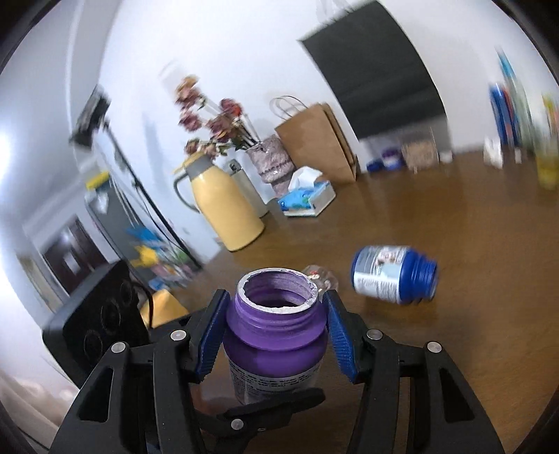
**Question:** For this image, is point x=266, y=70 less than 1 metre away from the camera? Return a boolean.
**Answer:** True

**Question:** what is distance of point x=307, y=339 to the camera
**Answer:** 0.09 metres.

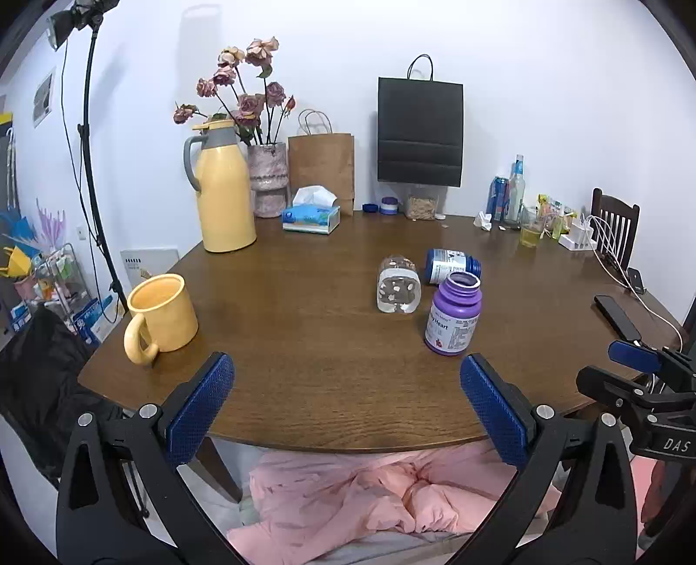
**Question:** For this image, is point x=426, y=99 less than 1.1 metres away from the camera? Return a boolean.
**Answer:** True

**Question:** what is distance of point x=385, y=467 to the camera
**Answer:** 0.32 metres.

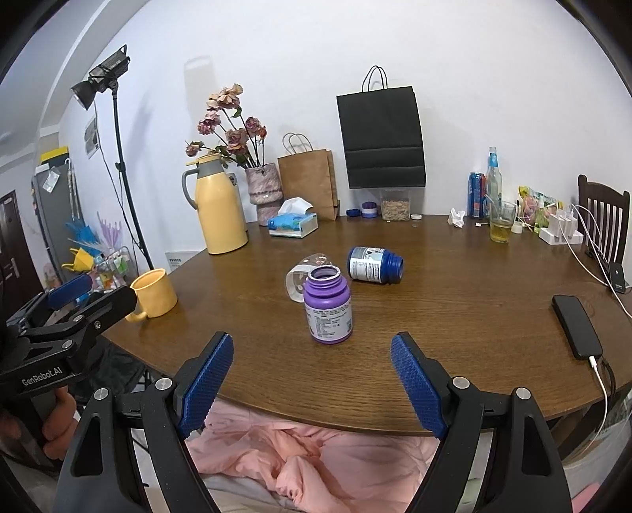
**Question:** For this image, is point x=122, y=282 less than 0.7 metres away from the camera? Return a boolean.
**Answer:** False

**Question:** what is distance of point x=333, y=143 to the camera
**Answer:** 0.81 metres.

